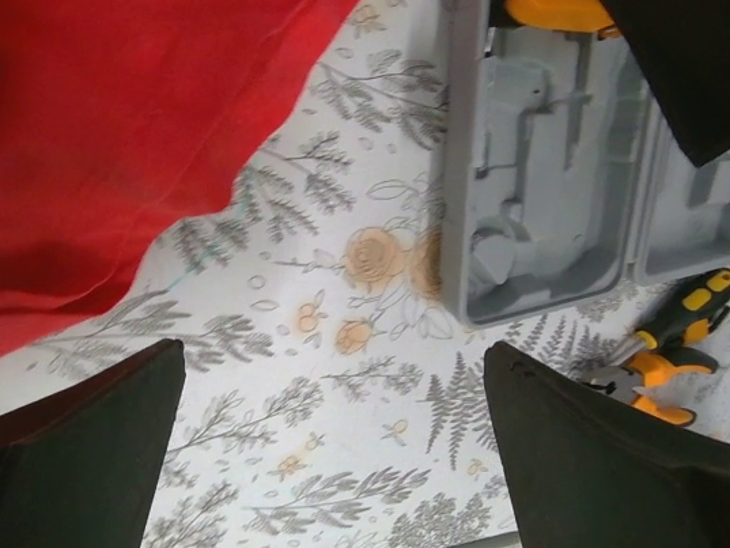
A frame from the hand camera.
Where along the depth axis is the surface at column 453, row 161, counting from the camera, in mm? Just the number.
239

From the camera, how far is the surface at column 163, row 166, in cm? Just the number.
14.7

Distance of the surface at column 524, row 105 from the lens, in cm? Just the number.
24.6

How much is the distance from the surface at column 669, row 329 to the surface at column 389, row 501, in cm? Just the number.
22.2

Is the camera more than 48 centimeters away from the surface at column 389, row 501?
No.

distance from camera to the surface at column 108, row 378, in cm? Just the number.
10.7

